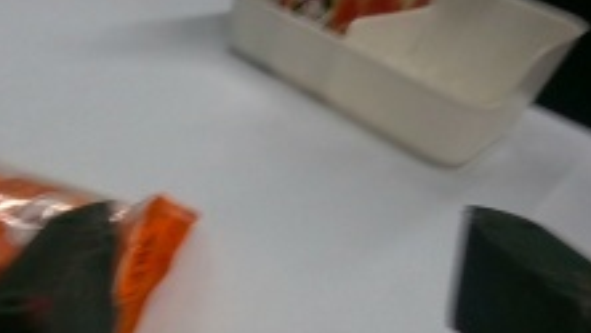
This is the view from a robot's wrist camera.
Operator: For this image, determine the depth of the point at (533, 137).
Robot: It's about 49.9 centimeters away.
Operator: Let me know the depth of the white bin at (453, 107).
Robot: It's 37.3 centimeters away.
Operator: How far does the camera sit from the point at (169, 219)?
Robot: 24.0 centimeters from the camera.
